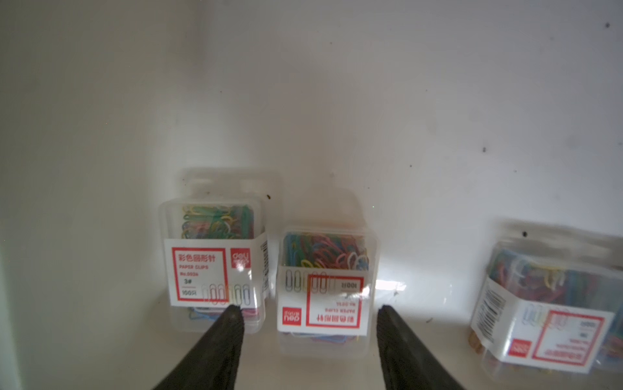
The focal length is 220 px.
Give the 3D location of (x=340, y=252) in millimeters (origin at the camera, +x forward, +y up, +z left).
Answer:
(115, -29, -15)

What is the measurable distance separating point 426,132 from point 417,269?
76mm

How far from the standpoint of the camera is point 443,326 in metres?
0.141

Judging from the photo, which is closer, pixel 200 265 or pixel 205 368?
pixel 205 368

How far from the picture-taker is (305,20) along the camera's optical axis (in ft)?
0.366

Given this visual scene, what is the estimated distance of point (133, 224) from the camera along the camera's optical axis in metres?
0.137

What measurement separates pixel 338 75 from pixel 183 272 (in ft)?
0.413

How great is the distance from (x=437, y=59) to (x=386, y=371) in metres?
0.137

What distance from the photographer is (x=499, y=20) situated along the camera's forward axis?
4.25 inches

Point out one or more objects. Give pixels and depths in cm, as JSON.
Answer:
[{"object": "white storage box", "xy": [337, 84], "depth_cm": 11.6}]

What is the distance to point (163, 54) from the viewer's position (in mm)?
119

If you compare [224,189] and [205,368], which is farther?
[224,189]

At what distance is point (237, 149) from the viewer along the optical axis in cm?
12.4

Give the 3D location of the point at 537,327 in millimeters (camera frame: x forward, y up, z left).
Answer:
(116, -67, -121)

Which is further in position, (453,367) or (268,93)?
(453,367)

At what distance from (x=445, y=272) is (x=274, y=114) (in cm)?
13.5

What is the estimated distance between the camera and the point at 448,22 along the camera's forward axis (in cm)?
10.9

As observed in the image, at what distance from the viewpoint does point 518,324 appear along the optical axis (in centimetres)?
11.6
